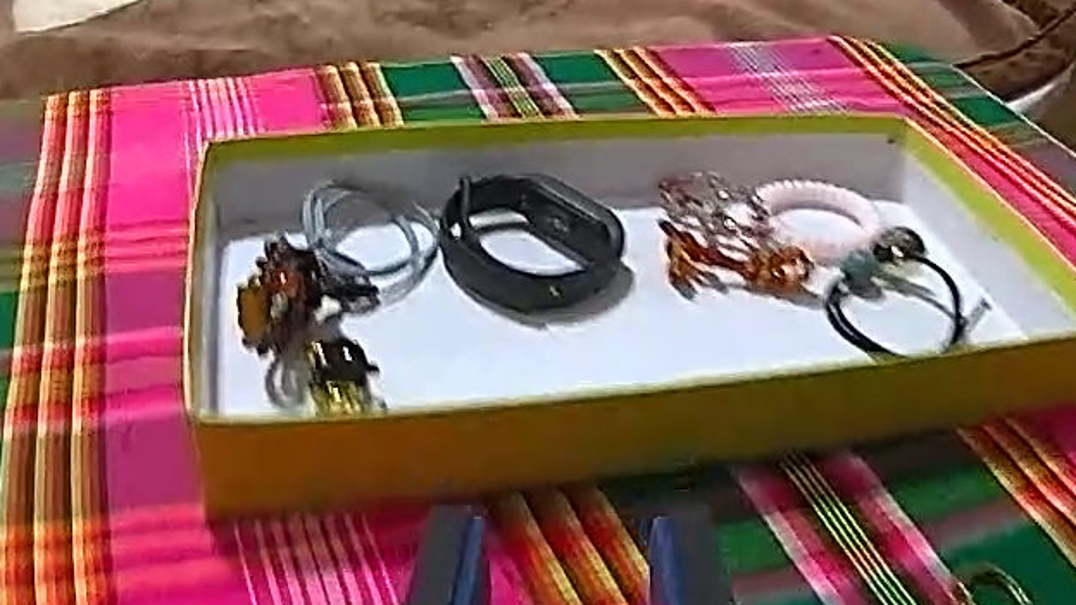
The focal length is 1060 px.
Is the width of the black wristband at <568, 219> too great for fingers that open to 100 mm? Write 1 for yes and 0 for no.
0

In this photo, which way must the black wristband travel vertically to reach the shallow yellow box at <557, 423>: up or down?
down

